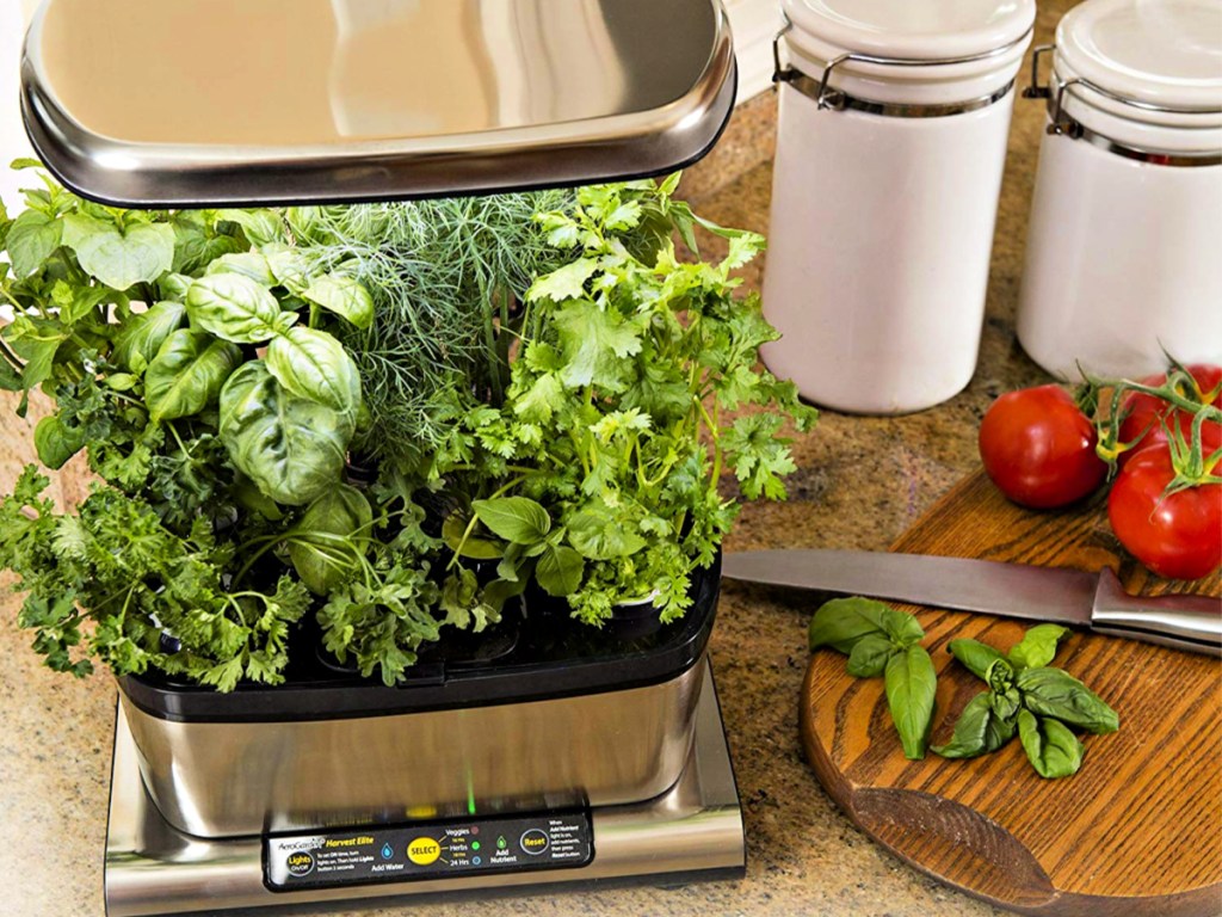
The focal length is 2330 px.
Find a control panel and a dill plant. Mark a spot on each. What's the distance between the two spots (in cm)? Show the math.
Control panel: pixel (426, 851), depth ≈ 101.5 cm
Dill plant: pixel (433, 303), depth ≈ 94.2 cm
Gap in the image plane ≈ 23.4 cm
Depth gap = 101.5 − 94.2 = 7.3 cm
Total distance = √(gap in the image plane² + depth gap²) = √(23.4² + 7.3²) = 24.5 cm
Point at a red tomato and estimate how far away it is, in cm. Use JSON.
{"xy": [1040, 448], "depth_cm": 118.5}
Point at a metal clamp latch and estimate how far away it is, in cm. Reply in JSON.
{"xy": [880, 106], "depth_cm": 117.3}
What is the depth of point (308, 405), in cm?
88.3
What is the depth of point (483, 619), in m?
0.973
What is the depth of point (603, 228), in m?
0.919
